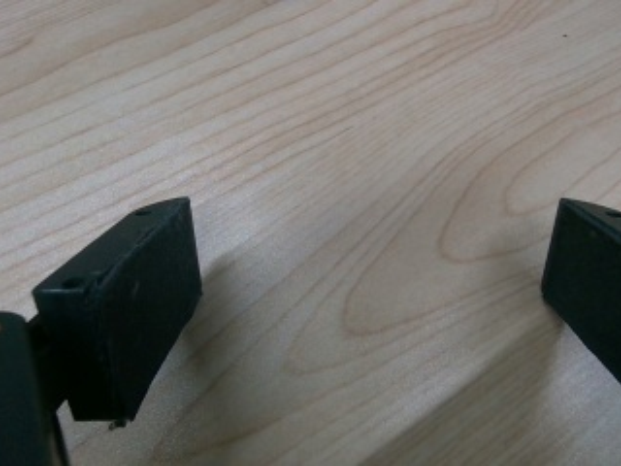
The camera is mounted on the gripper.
the point at (123, 296) compared to the point at (402, 173), nearer: point at (123, 296)
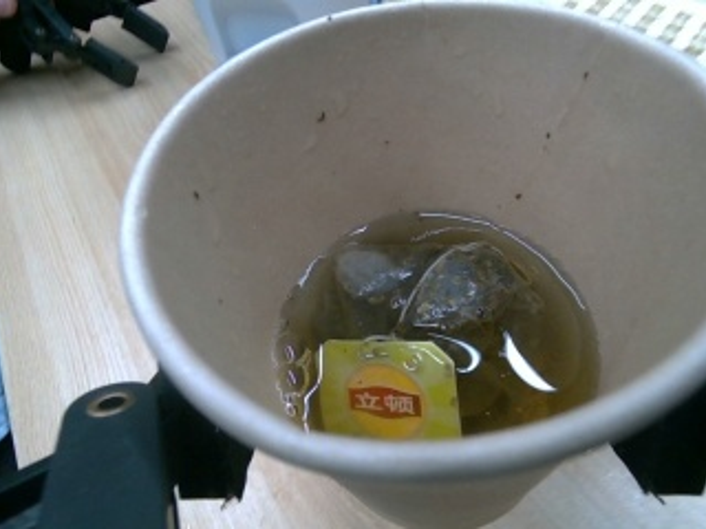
the point at (36, 58) compared to the point at (62, 316), nearer: point at (62, 316)
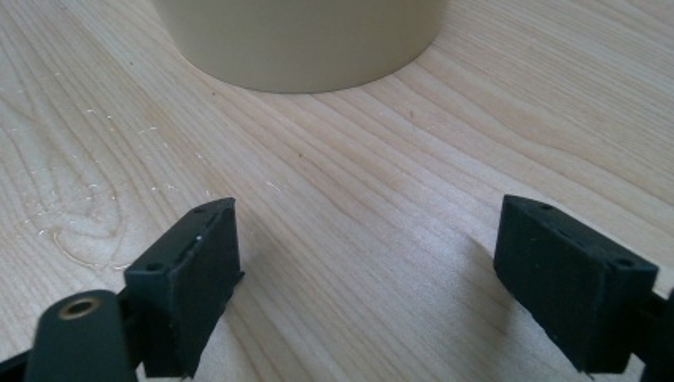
the point at (26, 134) compared to the point at (263, 237), nearer: point at (263, 237)
